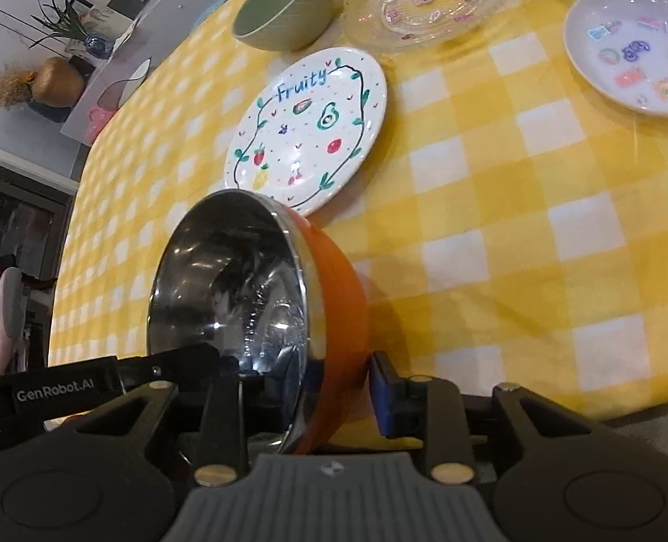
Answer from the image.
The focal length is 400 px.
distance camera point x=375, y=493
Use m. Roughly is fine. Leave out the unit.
0.05
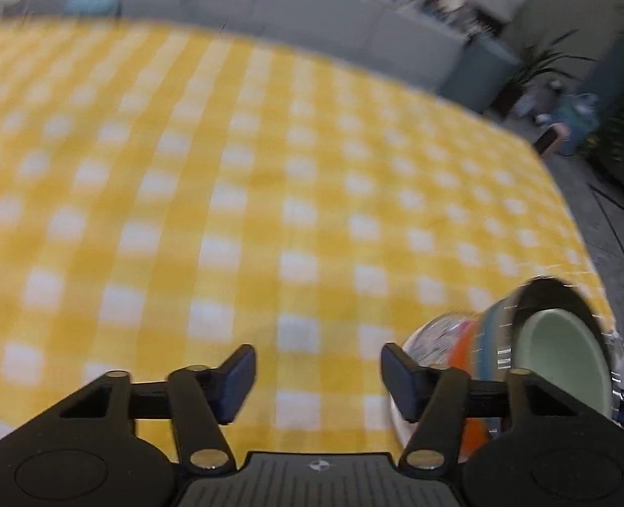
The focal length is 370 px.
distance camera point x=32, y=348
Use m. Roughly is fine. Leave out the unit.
0.18
